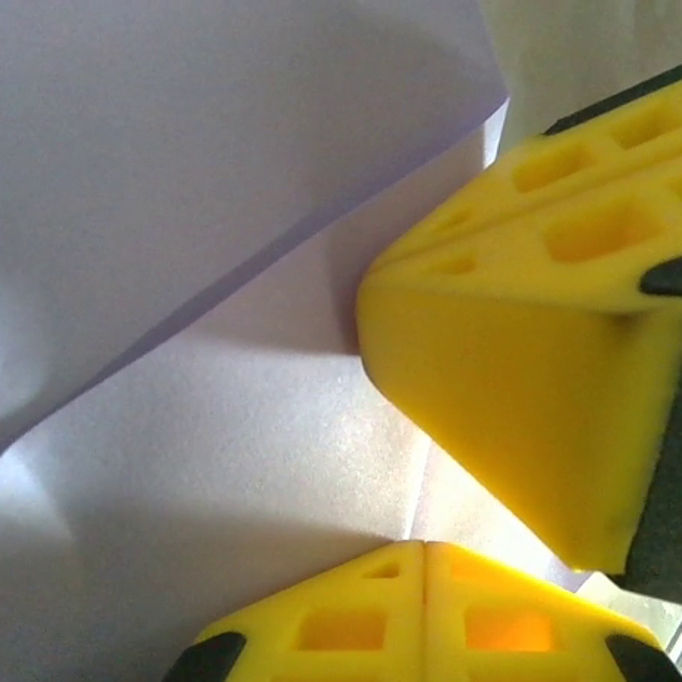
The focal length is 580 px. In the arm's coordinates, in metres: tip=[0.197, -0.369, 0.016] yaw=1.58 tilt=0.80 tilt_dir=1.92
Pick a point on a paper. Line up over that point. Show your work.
Paper: at (179, 178)
Spot straight below the gripper: (415, 567)
Gap right in the picture ≈ -0.033 m
Gap up in the picture ≈ 0.058 m
Picture right, in the arm's axes = (cos(yaw), sin(yaw)) = (cos(1.58), sin(1.58)) = (-0.009, 1.000)
Picture up, in the arm's axes = (-sin(yaw), cos(yaw)) = (-1.000, -0.009)
Move = gap right × picture right + gap up × picture up = -0.033 × (-0.009, 1.000) + 0.058 × (-1.000, -0.009) = (-0.058, -0.034) m
Goal = tip + move = (0.197, -0.369) + (-0.058, -0.034) = (0.139, -0.403) m
Distance to move = √((-0.058)² + (-0.034)²) = 0.067 m
Lined up before moving (within 0.02 m)? 0.067 ≥ 0.02, so no
